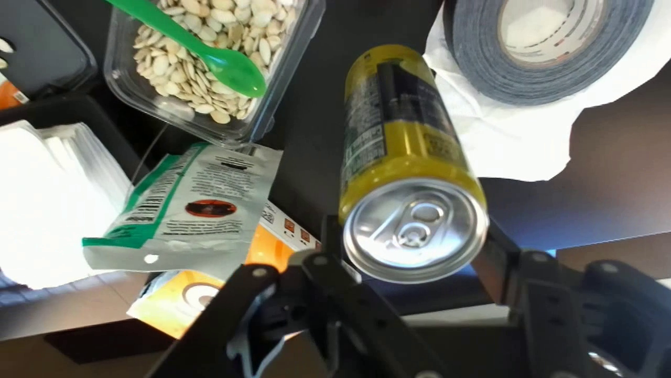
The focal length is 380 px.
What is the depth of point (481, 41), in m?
0.32
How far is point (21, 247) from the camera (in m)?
0.42
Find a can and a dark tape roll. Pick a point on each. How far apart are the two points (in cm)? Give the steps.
Can: at (413, 218), depth ≈ 13.4 cm
Dark tape roll: at (518, 83), depth ≈ 34.7 cm
Offset in the image plane ≈ 17.3 cm
Depth offset = 34.7 − 13.4 = 21.3 cm
Straight-line distance = √(offset in the image plane² + depth offset²) = √(17.3² + 21.3²) = 27.4 cm
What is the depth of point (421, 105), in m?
0.16
